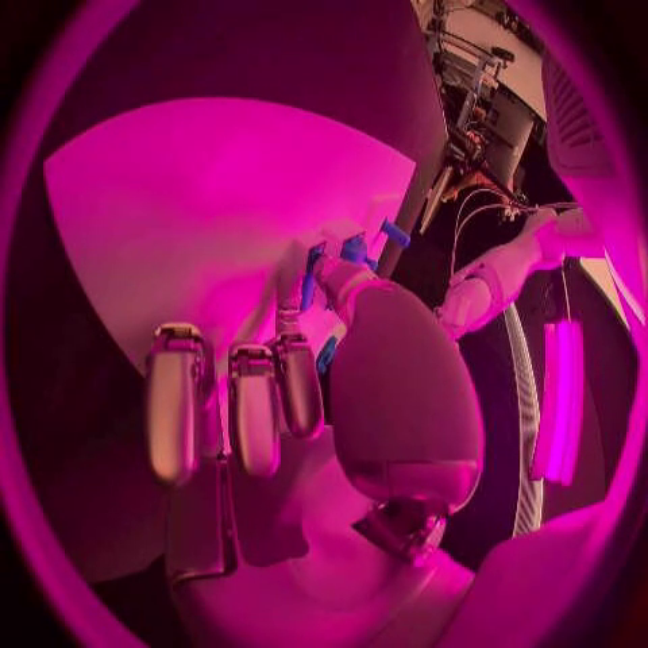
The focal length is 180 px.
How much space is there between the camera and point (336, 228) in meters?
0.141

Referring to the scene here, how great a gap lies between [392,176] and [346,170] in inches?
4.55

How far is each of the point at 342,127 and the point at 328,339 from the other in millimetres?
291

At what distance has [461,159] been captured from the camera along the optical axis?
422mm

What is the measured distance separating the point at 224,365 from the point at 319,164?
5.08 inches

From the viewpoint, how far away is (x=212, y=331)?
0.099 metres

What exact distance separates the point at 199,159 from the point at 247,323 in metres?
0.090

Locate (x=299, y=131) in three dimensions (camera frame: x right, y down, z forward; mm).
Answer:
(-11, -79, 74)

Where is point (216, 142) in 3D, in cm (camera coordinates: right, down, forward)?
(-3.9, -5.5, 4.9)

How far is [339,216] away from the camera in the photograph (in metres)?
0.149

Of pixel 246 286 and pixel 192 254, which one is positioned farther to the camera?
pixel 246 286

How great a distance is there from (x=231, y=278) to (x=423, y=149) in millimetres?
372

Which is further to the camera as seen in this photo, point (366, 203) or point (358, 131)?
point (366, 203)

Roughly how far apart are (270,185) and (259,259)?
0.036 m

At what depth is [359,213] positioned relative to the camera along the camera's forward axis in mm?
174

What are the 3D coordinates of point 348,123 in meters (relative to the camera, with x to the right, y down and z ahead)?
(0.020, -0.109, 0.095)

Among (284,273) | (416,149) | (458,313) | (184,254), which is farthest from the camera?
(458,313)

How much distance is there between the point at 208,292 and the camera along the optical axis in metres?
0.084

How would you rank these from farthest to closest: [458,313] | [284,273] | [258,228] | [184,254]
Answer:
[458,313]
[284,273]
[258,228]
[184,254]

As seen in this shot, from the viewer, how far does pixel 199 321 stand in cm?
8.7

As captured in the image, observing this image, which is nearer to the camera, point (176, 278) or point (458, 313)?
point (176, 278)

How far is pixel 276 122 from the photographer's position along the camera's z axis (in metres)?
0.062

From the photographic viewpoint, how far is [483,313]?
0.268 meters
